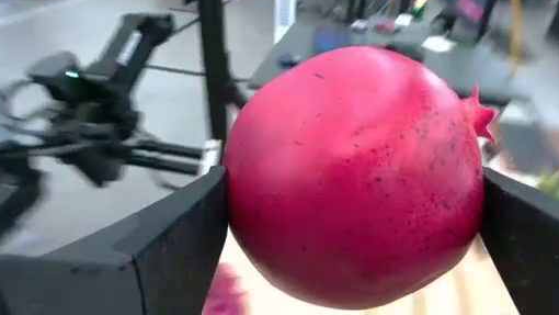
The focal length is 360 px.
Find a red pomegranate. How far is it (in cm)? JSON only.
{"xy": [352, 156], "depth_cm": 8.0}
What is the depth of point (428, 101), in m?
0.088
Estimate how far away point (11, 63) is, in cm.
280.5
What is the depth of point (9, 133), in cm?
56.3
